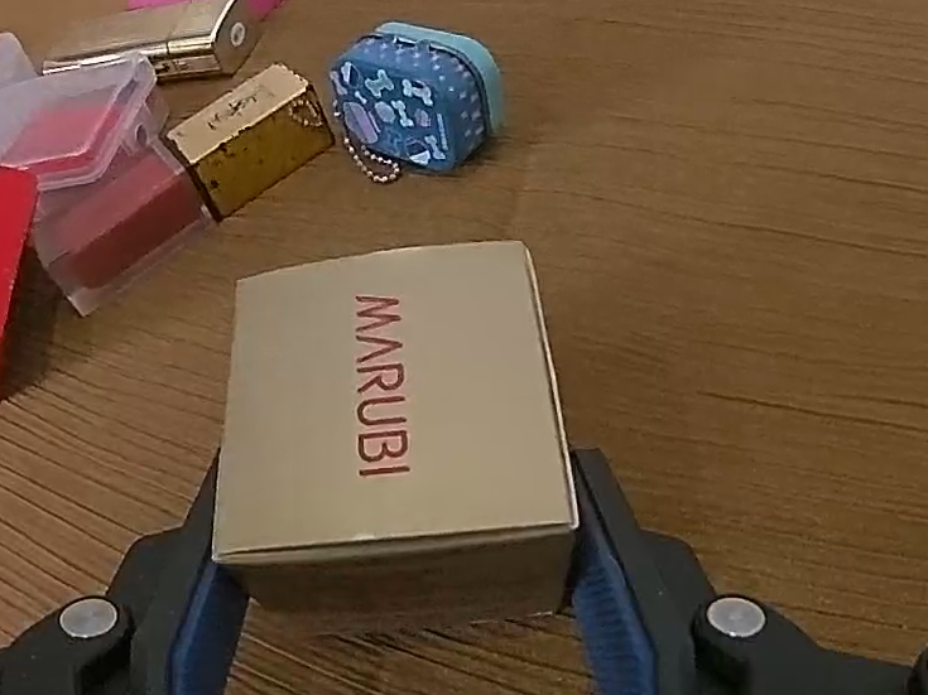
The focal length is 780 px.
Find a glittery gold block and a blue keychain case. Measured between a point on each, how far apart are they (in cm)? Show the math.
Glittery gold block: pixel (250, 140), depth ~ 20.4 cm
Blue keychain case: pixel (414, 96), depth ~ 18.4 cm
Gap in the image plane ~ 4.4 cm
Depth gap = 20.4 - 18.4 = 2.0 cm
Distance = sqrt(gap in the image plane**2 + depth gap**2) = sqrt(4.4**2 + 2.0**2) = 4.8 cm
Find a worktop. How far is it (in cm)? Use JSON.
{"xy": [919, 172], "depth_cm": 16.3}
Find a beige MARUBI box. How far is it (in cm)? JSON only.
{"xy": [395, 411], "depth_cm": 9.9}
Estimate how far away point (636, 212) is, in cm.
17.7
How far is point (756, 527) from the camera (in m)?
0.12
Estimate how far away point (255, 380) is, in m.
0.10
